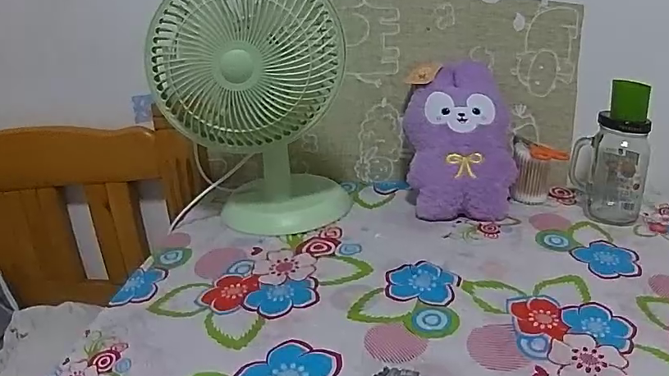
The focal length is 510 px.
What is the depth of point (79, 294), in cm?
82.8
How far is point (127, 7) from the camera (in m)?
0.626
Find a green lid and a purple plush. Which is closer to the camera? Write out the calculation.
Green lid: pixel (631, 97), depth ~ 56.0 cm
Purple plush: pixel (458, 119), depth ~ 61.9 cm
Compare the depths: 56.0 < 61.9
Answer: green lid
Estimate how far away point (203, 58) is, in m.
0.456
